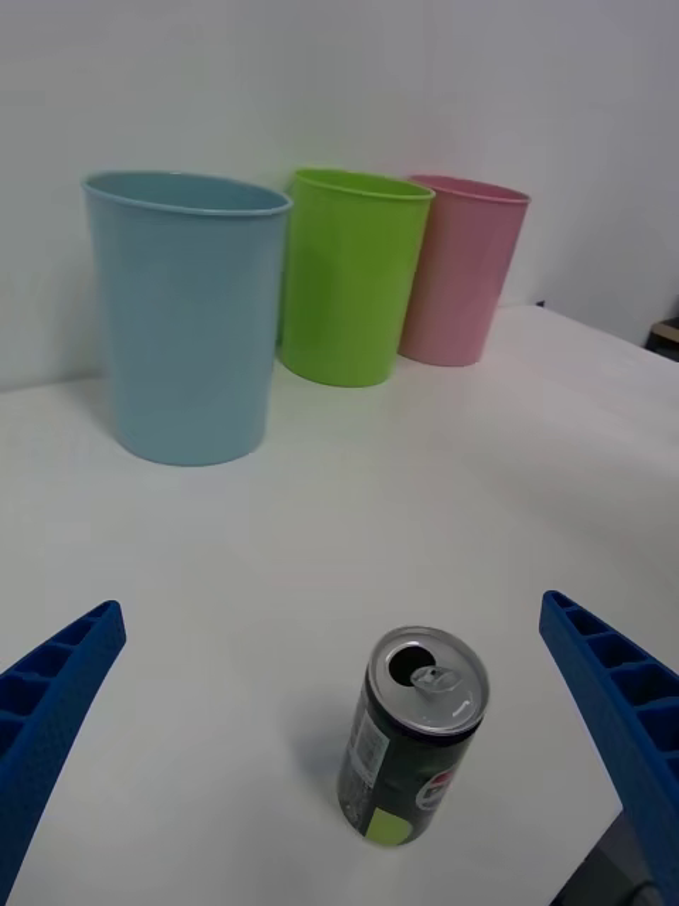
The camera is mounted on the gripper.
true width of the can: 5 cm
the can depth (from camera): 22 cm
